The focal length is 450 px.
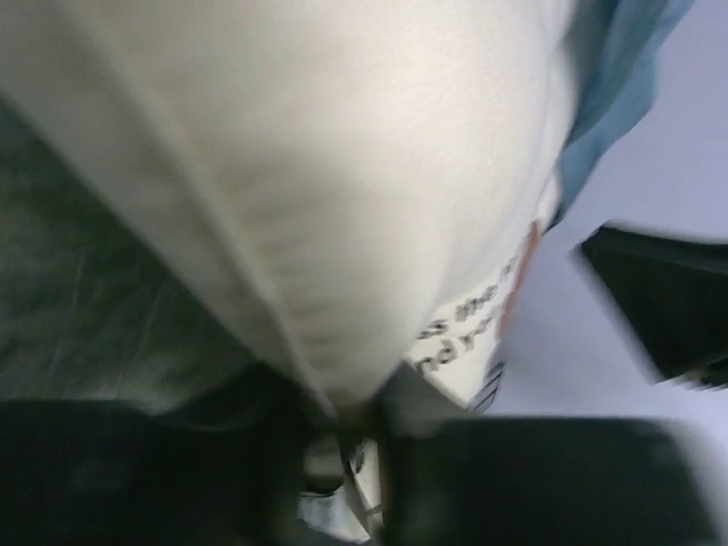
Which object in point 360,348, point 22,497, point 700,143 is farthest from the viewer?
point 700,143

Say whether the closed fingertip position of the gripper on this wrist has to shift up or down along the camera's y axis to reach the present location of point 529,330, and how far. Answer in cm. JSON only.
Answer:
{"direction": "down", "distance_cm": 7.3}

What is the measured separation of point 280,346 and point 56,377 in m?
0.09

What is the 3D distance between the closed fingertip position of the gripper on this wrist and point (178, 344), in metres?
0.07

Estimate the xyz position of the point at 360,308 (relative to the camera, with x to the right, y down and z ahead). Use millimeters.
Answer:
(-1, 7, 99)

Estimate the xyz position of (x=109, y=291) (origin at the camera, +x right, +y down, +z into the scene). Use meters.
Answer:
(-0.084, 0.005, 0.148)

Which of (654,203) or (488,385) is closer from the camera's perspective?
(654,203)

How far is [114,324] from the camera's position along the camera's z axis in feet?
0.50

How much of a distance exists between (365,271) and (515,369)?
72.6 cm

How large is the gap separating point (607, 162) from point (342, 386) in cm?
70.6

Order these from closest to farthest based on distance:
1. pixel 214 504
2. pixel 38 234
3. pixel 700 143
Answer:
pixel 214 504
pixel 38 234
pixel 700 143

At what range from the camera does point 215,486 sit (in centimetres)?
6.5

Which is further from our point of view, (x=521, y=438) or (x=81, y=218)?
(x=81, y=218)

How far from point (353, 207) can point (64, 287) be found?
0.10 meters

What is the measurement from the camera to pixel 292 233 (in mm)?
94

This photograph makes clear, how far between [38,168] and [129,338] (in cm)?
6.4

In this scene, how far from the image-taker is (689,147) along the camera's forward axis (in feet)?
2.01

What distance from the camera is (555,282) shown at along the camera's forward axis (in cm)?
71.3

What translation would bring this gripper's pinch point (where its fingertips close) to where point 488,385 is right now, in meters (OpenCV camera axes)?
(0.214, 0.163, 0.585)

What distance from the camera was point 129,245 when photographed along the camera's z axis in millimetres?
149

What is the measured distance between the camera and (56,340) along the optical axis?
137 millimetres

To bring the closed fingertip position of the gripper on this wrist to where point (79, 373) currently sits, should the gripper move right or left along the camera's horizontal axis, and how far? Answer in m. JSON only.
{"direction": "left", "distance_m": 0.088}

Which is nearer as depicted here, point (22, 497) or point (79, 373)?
point (22, 497)

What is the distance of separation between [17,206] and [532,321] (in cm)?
73.0

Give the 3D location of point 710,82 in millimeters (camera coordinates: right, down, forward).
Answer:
(474, -263, 600)

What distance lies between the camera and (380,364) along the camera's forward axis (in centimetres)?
10.2

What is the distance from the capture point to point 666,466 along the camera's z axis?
31 millimetres
